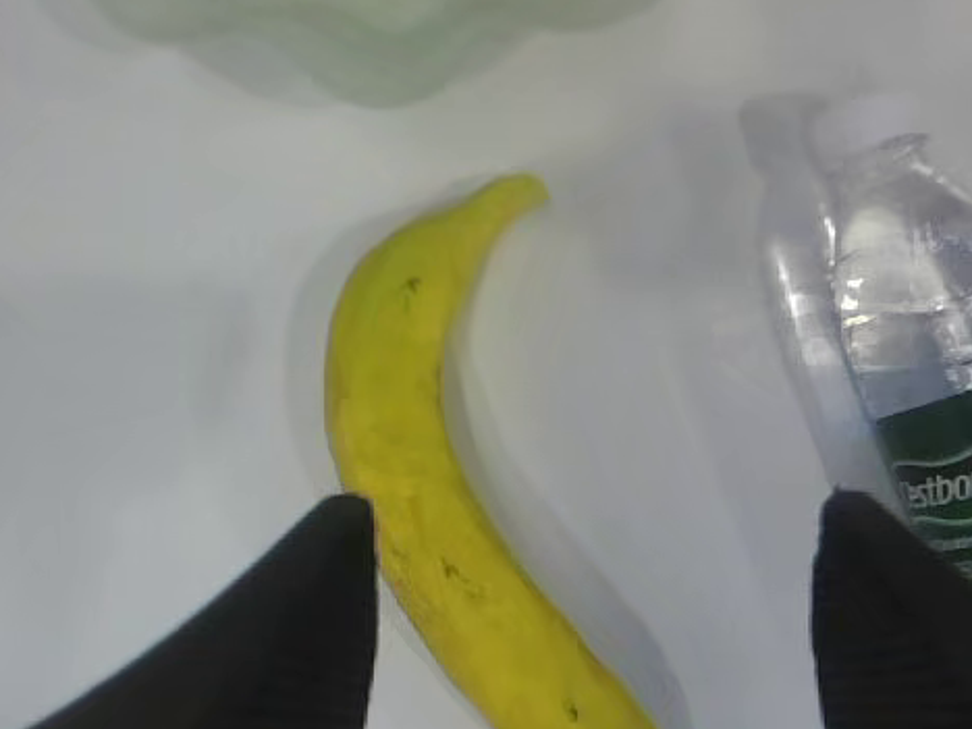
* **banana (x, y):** 435,476
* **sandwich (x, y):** no sandwich in this image
